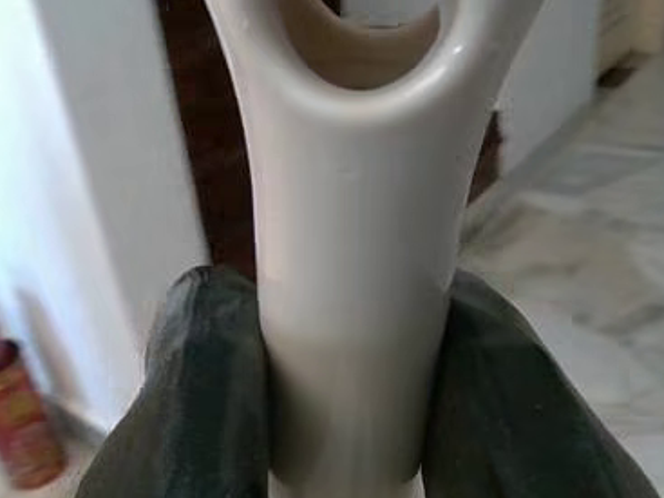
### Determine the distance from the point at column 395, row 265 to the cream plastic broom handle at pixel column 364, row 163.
About 1 cm.

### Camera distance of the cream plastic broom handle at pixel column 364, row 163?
About 6 cm.

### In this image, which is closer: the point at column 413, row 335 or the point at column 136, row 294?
The point at column 413, row 335.

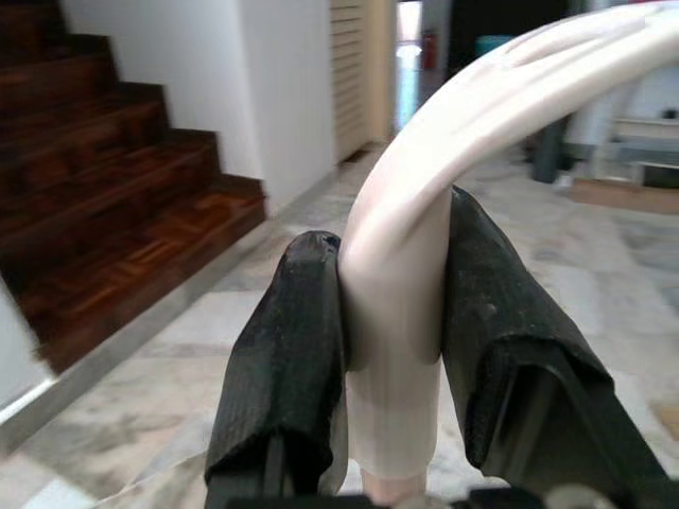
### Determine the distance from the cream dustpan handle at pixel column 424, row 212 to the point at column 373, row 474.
About 7 cm.

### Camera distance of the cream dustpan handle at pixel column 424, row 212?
About 6 cm.

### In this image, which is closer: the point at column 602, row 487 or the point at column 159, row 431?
The point at column 602, row 487.

